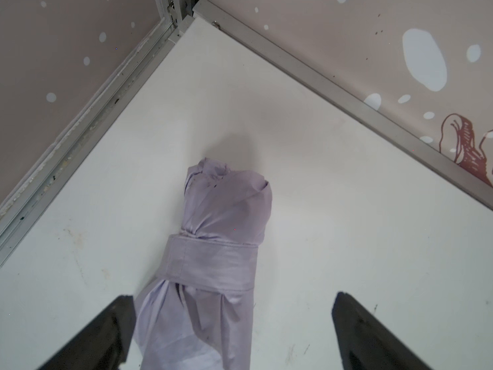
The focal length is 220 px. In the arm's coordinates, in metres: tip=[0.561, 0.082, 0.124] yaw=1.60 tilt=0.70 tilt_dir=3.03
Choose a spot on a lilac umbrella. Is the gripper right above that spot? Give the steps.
Lilac umbrella: pixel (195, 309)
Going straight down, the gripper lands at: (225, 278)
Gap right in the picture ≈ -0.019 m
Gap up in the picture ≈ -0.019 m
Picture right, in the arm's axes = (cos(yaw), sin(yaw)) = (cos(1.60), sin(1.60)) = (-0.029, 1.000)
Picture up, in the arm's axes = (-sin(yaw), cos(yaw)) = (-1.000, -0.029)
Move = gap right · picture right + gap up · picture up = -0.019 · (-0.029, 1.000) + (-0.019) · (-1.000, -0.029) = (0.020, -0.018) m
Target = tip + move = (0.561, 0.082) + (0.020, -0.018) = (0.581, 0.064) m
Distance to move = √(0.020² + (-0.018)²) = 0.027 m
Lined up (within 0.02 m)? 0.027 ≥ 0.02, so no
